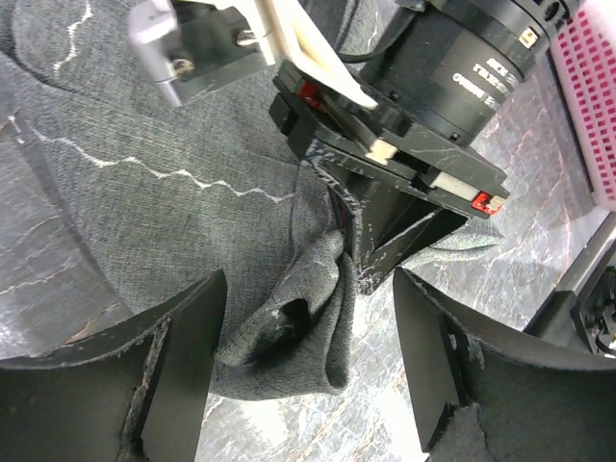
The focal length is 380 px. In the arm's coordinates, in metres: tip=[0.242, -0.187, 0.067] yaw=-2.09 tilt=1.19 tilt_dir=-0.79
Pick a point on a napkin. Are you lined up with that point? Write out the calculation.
Napkin: at (289, 327)
Going straight down, the gripper lands at: (248, 289)
Offset right in the image ≈ 0.012 m
Offset up in the image ≈ -0.019 m
Image right, in the arm's axes = (cos(yaw), sin(yaw)) = (cos(-2.09), sin(-2.09)) = (-0.496, -0.868)
Image up, in the arm's axes = (-sin(yaw), cos(yaw)) = (0.868, -0.496)
Move = offset right × image right + offset up × image up = 0.012 × (-0.496, -0.868) + (-0.019) × (0.868, -0.496) = (-0.022, -0.001) m
New position = tip + move = (0.242, -0.187) + (-0.022, -0.001) = (0.220, -0.188) m
Length of the move = √((-0.022)² + (-0.001)²) = 0.022 m
Lined up (within 0.02 m)? 0.022 ≥ 0.02, so no
